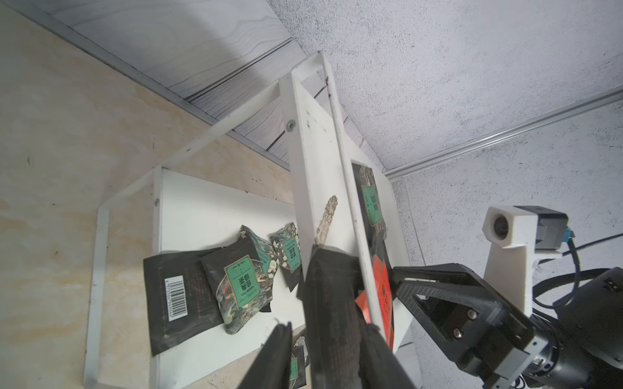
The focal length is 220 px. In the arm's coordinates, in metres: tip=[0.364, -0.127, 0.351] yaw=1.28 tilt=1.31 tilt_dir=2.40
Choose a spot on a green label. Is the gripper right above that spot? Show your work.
Green label: at (241, 273)
Going straight down, the gripper lands at: (319, 329)
Gap right in the image ~ 0.080 m (as if seen from straight overhead; perspective puts the point's pixel left of the landing spot)
Gap up in the image ~ 0.071 m
Image right, in the arm's axes = (cos(yaw), sin(yaw)) = (cos(1.28), sin(1.28)) = (0.287, 0.958)
Image up, in the arm's axes = (-sin(yaw), cos(yaw)) = (-0.958, 0.287)
Move = gap right * image right + gap up * image up = 0.080 * (0.287, 0.958) + 0.071 * (-0.958, 0.287) = (-0.045, 0.097) m
Goal = tip + move = (0.364, -0.127) + (-0.045, 0.097) = (0.319, -0.030) m
Distance to move = sqrt((-0.045)**2 + 0.097**2) = 0.107 m
Lined up (within 0.02 m)? 0.107 >= 0.02, so no
